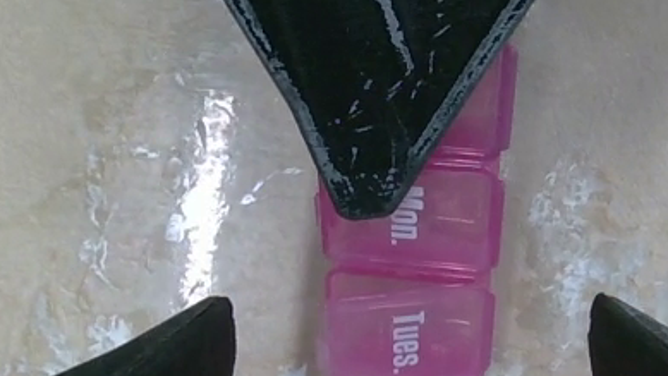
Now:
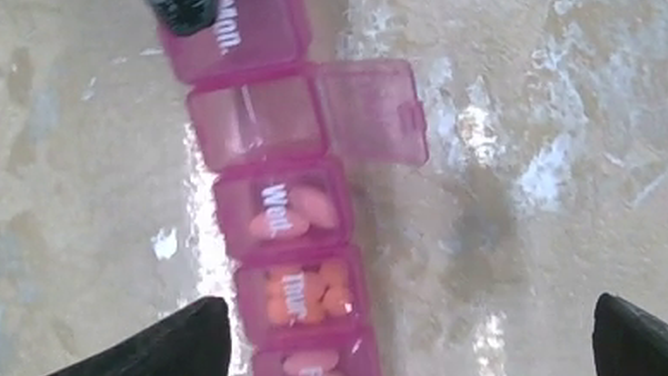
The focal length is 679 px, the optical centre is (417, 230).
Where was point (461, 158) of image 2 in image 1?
hidden
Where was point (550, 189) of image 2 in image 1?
out of view
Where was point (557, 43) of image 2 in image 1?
out of view
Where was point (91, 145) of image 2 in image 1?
[239, 254]
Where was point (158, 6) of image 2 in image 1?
moved
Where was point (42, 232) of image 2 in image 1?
hidden
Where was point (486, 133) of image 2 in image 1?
hidden
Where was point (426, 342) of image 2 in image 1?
out of view
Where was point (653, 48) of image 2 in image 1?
out of view
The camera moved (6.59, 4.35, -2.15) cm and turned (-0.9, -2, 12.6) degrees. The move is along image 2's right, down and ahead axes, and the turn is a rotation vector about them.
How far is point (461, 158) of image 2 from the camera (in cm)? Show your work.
Match in image 1: hidden, so can't triangulate
Depth by eye: about 23.2 cm
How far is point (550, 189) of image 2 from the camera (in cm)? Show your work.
Match in image 1: out of view, so can't triangulate
Depth by eye: about 23.4 cm
